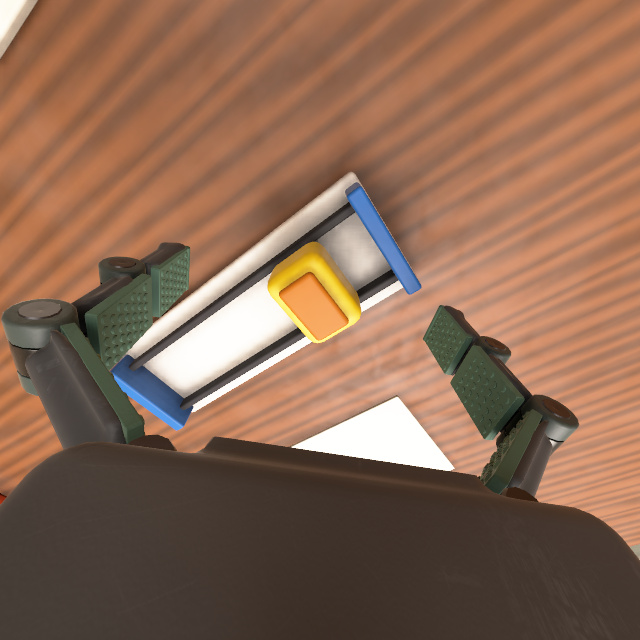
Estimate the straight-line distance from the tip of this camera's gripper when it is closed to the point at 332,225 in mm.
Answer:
48

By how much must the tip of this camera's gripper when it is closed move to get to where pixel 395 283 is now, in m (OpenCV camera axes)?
(0.056, -0.013, 0.047)

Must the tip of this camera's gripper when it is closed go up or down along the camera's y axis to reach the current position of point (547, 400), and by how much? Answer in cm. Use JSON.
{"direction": "down", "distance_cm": 4.3}

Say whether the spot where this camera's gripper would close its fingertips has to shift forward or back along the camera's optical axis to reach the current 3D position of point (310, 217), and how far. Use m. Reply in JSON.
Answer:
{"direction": "forward", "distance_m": 0.025}

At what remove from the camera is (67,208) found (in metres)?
0.205

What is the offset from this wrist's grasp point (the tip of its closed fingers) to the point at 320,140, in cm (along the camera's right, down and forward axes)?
(0.2, -9.5, 1.2)

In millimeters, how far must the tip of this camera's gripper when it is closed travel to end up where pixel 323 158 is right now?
88

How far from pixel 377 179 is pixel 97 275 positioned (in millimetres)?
215

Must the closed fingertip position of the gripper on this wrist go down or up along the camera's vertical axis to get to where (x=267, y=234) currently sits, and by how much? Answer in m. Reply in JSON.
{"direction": "up", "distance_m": 0.046}

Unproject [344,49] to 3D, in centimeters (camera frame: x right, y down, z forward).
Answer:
(1.3, -14.4, 16.1)

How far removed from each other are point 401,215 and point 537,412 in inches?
5.63

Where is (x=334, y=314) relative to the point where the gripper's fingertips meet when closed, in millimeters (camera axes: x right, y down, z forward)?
(10, 10, 4)

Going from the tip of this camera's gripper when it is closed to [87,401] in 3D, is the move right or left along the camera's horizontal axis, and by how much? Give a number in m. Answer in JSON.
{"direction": "left", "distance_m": 0.051}

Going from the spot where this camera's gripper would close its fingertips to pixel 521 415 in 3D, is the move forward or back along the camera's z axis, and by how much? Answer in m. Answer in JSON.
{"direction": "back", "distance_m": 0.057}

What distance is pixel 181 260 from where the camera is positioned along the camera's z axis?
14.7 centimetres

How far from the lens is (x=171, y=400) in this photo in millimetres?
262

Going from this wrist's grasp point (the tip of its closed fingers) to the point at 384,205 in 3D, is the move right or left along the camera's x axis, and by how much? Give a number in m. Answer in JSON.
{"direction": "right", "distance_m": 0.044}

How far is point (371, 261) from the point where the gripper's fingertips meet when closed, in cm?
6.0

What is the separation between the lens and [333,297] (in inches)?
6.91

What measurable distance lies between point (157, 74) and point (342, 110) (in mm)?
104
